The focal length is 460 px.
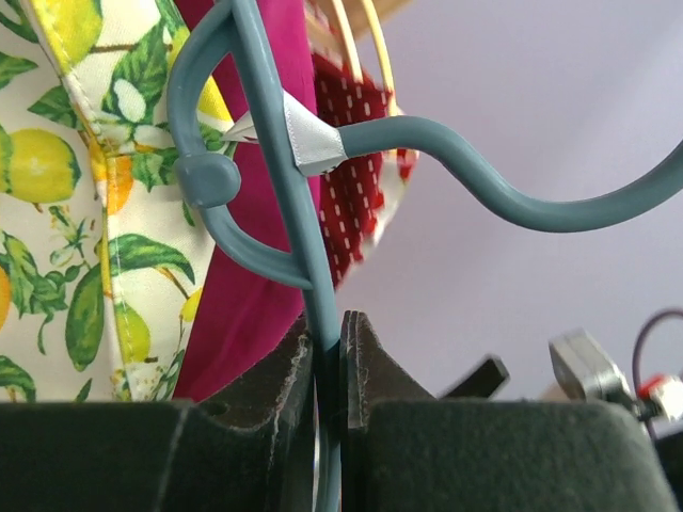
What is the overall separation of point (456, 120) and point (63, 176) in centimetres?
69.1

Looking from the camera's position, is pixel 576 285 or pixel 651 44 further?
pixel 576 285

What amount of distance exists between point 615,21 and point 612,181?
0.224 meters

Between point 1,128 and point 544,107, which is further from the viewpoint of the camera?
point 544,107

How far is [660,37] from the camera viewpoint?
0.619 m

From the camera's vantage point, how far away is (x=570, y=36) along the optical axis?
2.163 feet

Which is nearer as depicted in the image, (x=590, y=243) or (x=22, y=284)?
(x=22, y=284)

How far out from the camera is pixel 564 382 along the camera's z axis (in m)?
0.278

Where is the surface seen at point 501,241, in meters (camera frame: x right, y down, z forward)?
(0.266, -0.024, 0.760)

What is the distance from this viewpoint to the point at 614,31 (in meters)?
0.638

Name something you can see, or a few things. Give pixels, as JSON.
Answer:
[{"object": "grey-blue hanger", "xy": [541, 208]}]

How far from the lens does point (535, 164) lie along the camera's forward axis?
714 millimetres

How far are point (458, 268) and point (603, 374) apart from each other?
54.5cm

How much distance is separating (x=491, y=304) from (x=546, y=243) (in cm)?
13.8

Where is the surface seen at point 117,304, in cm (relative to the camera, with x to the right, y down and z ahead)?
(-6.4, 1.4, 13.3)

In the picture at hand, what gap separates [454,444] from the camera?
3.1cm

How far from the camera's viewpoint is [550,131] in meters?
0.696

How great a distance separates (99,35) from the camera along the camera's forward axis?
0.119m
